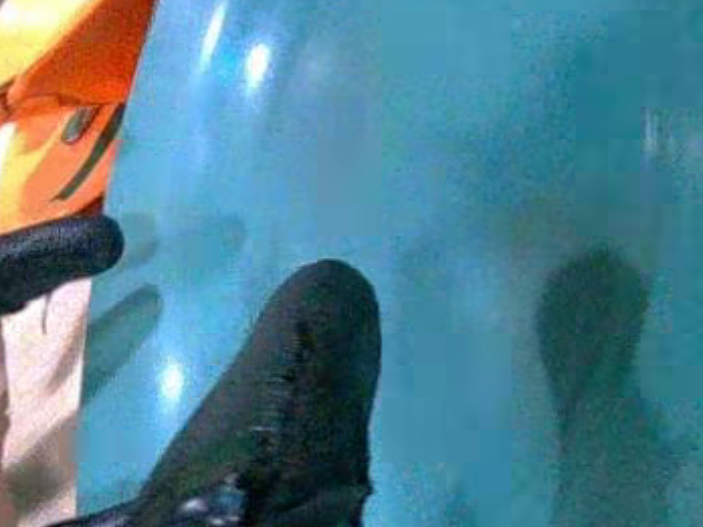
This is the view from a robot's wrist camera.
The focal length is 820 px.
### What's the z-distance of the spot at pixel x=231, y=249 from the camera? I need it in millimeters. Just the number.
210

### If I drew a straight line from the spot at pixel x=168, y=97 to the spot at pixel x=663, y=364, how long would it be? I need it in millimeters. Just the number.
196

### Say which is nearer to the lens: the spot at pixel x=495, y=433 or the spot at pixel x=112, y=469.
spot at pixel x=495, y=433

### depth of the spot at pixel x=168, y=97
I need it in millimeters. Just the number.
238

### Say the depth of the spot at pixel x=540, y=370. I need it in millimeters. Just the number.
113

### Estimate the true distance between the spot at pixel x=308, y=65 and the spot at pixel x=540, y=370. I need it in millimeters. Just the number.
118

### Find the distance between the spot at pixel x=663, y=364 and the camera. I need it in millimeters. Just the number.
68

